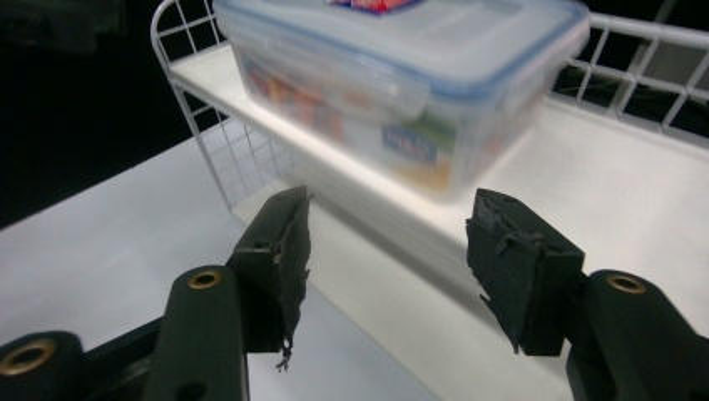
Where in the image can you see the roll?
Not in this picture.
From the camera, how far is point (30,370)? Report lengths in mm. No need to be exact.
About 52 mm.
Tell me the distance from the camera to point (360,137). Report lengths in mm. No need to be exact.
About 213 mm.
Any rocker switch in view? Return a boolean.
False
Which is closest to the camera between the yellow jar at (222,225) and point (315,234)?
Yellow jar not found.
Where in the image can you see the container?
(402,76)
